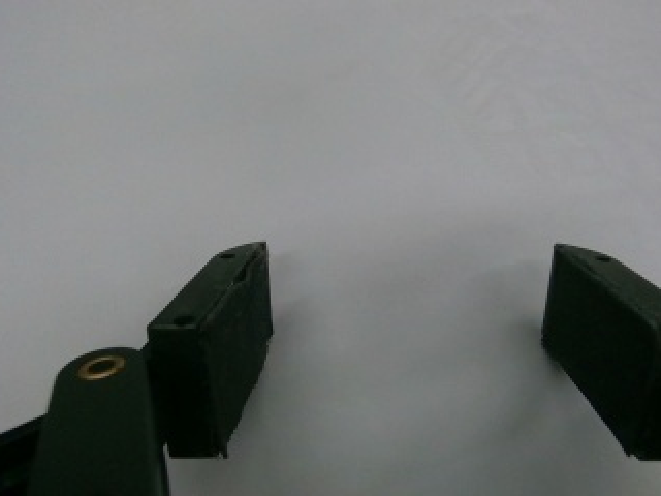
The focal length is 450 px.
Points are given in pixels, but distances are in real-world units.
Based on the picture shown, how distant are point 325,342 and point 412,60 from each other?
0.168m

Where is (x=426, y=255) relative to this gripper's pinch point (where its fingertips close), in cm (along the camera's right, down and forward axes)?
(1.4, -0.5, 3.7)

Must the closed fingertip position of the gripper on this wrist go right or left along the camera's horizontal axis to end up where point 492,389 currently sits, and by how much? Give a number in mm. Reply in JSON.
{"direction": "right", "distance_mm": 26}

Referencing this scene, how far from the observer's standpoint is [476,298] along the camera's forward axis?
14.1cm

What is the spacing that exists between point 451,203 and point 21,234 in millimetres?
140

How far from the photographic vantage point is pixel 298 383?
0.119 meters

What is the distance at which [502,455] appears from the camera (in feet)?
0.356

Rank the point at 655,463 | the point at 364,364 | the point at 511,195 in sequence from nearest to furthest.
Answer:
the point at 655,463
the point at 364,364
the point at 511,195

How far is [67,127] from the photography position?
0.159 meters

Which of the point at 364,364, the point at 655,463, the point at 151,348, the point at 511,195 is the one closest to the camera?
the point at 151,348

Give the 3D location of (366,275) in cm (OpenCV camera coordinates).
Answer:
(1.1, 0.9, 13.9)

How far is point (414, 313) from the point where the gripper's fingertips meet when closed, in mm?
25

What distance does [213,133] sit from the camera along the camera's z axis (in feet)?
0.563

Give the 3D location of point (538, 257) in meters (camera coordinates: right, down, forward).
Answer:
(0.076, 0.003, 0.159)

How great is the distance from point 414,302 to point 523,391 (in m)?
0.040

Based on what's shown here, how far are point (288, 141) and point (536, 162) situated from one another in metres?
0.109

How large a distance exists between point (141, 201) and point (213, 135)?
0.042 m

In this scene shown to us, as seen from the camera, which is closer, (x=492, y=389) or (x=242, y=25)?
(x=492, y=389)

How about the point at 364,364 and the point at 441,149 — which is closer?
the point at 364,364

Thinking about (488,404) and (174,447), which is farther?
(488,404)

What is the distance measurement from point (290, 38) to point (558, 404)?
210mm

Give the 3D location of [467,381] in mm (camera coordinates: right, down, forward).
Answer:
(38, 37, 121)

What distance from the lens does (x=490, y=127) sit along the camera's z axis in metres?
0.205

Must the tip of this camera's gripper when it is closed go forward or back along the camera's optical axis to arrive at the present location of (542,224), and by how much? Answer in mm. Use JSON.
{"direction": "forward", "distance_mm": 60}

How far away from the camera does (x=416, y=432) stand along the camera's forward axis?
0.360ft

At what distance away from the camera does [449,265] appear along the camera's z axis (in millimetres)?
149

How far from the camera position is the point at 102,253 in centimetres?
13.2
